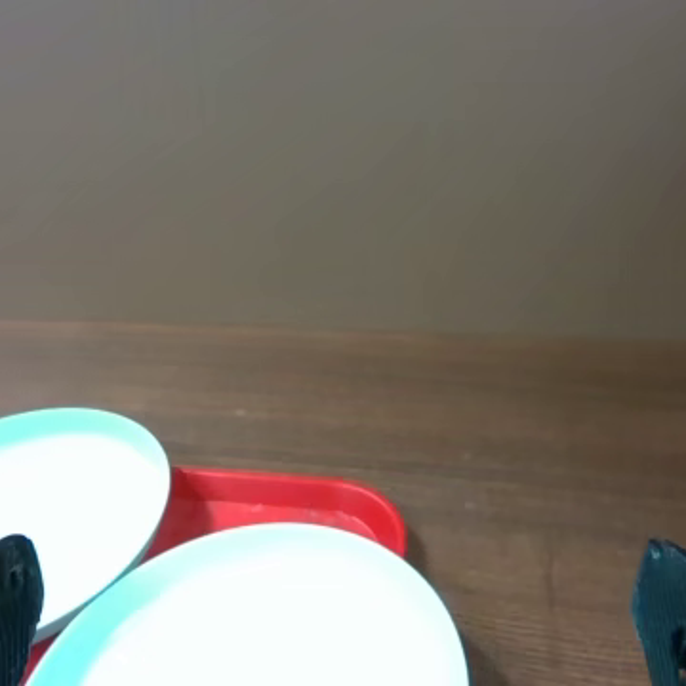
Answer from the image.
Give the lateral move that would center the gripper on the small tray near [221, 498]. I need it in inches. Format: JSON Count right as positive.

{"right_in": -2.9}

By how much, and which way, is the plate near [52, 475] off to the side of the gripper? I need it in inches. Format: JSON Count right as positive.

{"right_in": -7.5}

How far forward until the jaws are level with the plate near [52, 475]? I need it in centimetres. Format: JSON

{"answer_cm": 26.0}

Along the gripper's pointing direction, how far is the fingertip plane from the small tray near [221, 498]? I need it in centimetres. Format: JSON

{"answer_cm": 24.2}

